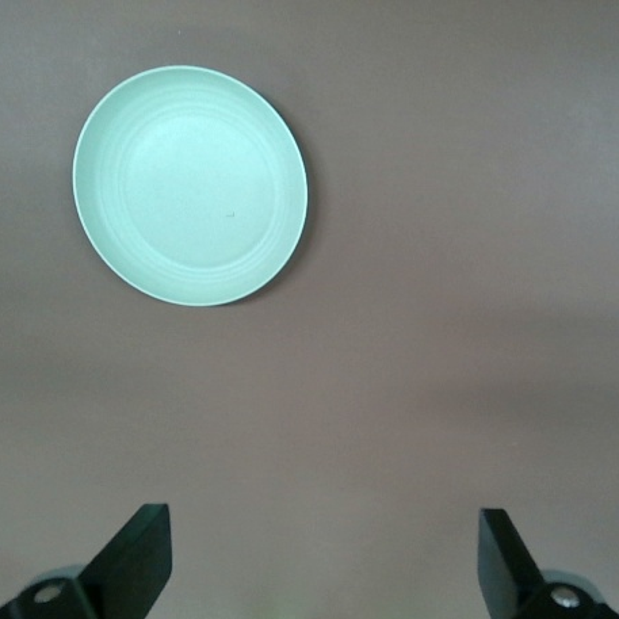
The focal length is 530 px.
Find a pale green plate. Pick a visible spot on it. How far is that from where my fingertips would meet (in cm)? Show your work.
Where the fingertips would meet: pixel (329, 518), depth ≈ 16.4 cm
Pale green plate: pixel (190, 175), depth ≈ 52.1 cm
Ahead = object depth − fingertip depth = 52.1 − 16.4 = 35.7 cm
Right of the fingertips ≈ -16.2 cm
Down from the fingertips ≈ -21.1 cm
Distance = √(ahead² + right² + down²) = √(35.7² + (-16.2)² + (-21.1)²) = 44.5 cm
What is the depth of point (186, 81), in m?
0.495
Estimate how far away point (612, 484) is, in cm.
58.7
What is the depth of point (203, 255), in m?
0.539
